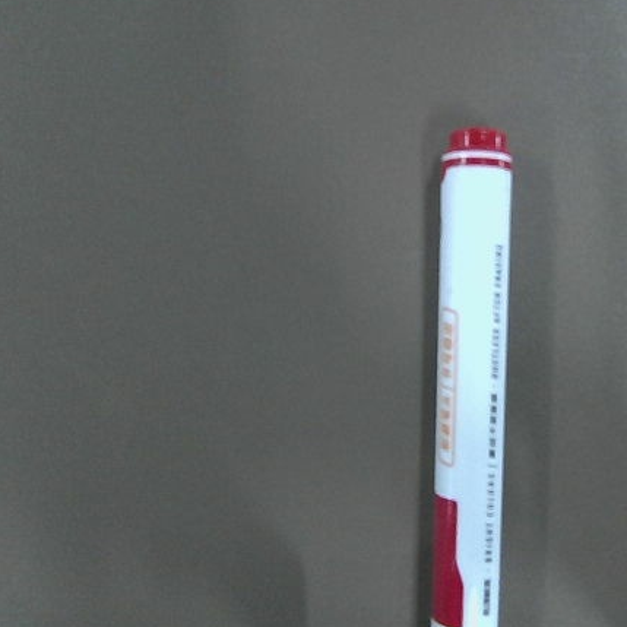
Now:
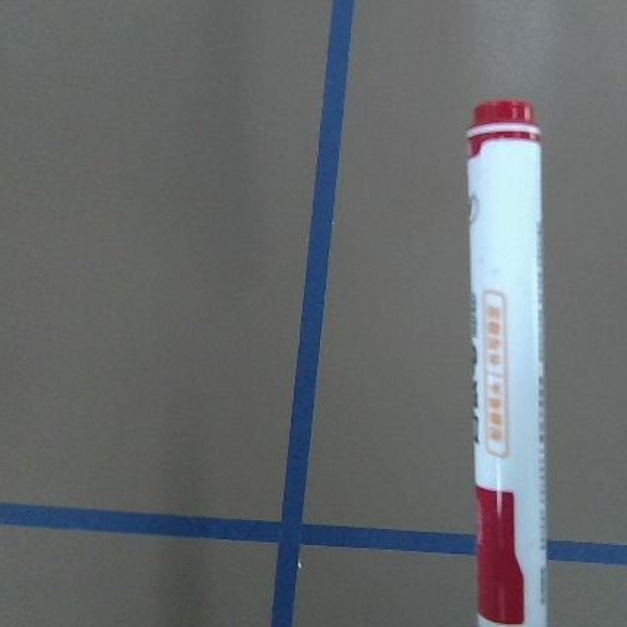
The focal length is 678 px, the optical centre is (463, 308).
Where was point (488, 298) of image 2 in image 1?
moved
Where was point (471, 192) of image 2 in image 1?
moved
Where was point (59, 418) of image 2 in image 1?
out of view
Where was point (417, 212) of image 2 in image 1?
out of view
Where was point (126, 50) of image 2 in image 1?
out of view
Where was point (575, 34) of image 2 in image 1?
out of view
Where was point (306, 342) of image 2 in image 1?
out of view
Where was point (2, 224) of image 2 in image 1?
out of view
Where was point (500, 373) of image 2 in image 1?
moved
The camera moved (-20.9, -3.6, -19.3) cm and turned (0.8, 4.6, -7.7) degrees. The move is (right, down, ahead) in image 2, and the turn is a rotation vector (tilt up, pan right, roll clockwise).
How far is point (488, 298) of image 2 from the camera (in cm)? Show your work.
Same point in image 1: it moved, so can't triangulate
Estimated depth ~ 12.7 cm
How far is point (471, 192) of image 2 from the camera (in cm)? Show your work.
Same point in image 1: it moved, so can't triangulate
Estimated depth ~ 13.0 cm
